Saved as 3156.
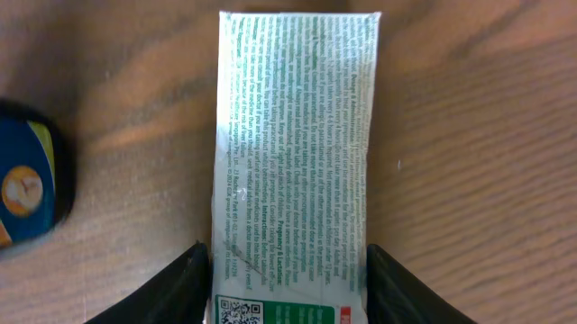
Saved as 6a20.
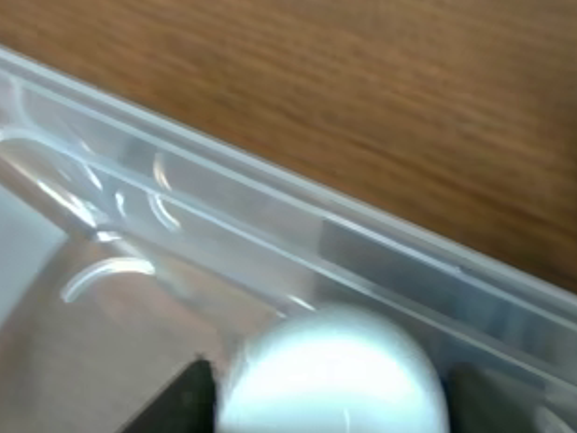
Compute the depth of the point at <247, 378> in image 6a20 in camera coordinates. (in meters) Close to 0.083 meters.
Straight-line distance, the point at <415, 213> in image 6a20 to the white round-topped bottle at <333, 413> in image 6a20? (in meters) Roughly 0.131 meters.
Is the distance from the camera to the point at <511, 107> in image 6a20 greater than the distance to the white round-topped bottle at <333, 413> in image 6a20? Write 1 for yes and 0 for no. 1
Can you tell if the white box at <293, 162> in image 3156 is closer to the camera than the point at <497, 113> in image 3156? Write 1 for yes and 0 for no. 1
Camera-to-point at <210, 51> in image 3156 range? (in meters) Roughly 0.112 meters from the viewpoint.
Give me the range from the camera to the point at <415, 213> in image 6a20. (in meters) Around 0.202 meters.
